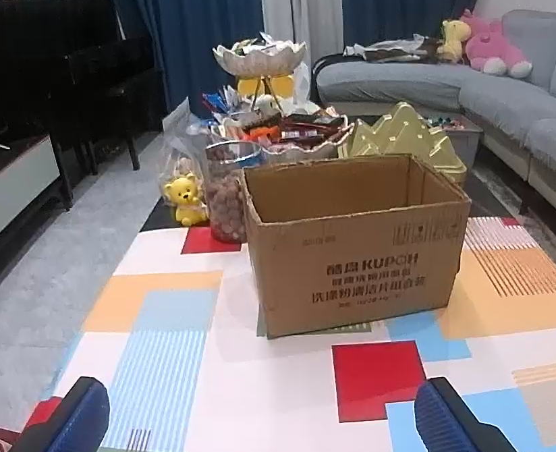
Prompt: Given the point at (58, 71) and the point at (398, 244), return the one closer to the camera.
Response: The point at (398, 244).

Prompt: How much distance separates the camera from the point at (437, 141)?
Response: About 62.7cm.

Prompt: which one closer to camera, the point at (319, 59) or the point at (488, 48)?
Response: The point at (488, 48).

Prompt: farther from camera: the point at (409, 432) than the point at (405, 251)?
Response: No.

